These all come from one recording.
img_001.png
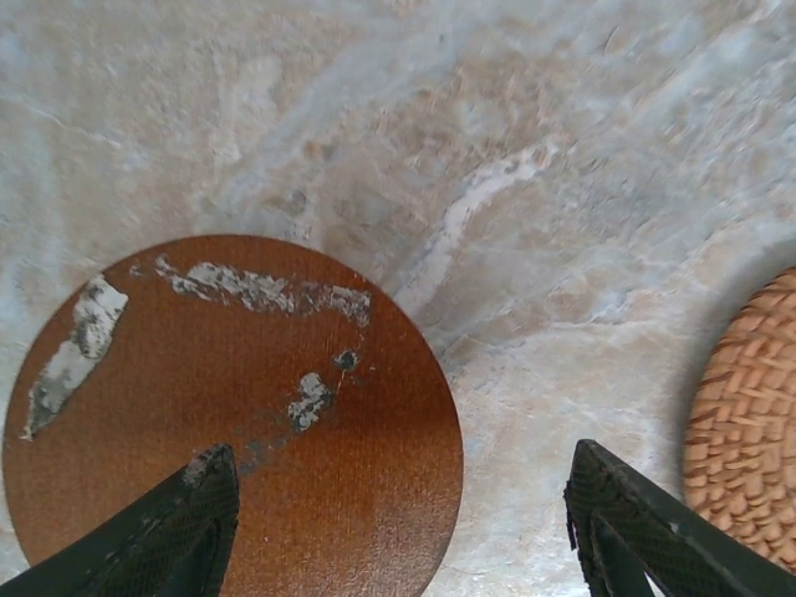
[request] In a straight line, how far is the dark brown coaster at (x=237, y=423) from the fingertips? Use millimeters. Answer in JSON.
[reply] {"result_mm": 43}
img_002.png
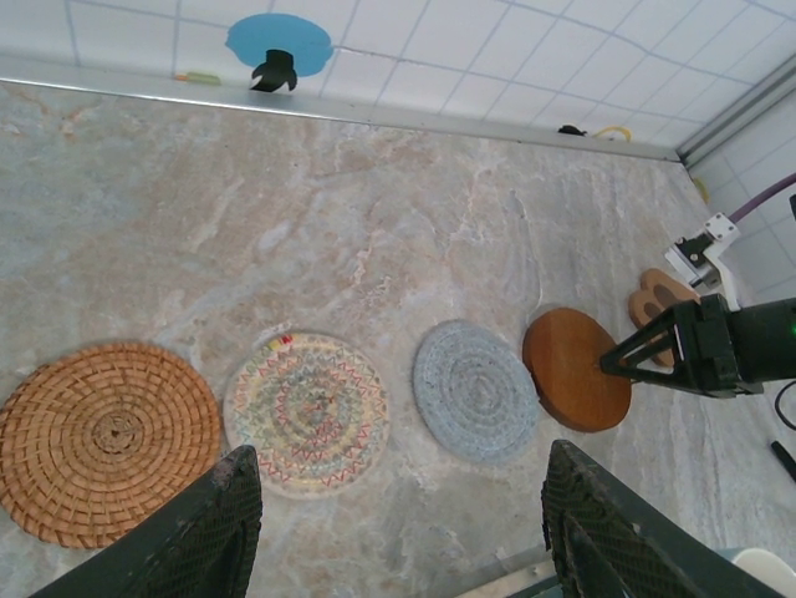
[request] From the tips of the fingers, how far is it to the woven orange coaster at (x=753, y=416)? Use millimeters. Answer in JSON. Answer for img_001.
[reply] {"result_mm": 90}
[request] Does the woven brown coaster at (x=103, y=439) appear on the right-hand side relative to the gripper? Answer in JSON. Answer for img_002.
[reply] {"result": false}
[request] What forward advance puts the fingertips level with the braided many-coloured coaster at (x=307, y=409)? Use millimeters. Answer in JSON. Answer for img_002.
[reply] {"result_mm": 173}
